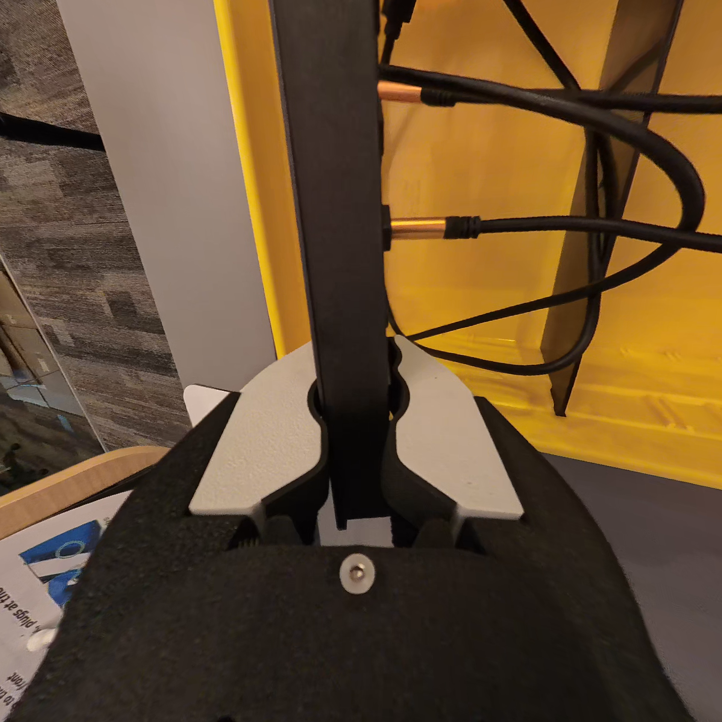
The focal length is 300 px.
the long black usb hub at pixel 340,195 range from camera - 7 cm
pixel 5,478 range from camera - 330 cm
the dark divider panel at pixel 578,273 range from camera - 15 cm
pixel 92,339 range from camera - 176 cm
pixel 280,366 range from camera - 11 cm
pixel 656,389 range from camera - 16 cm
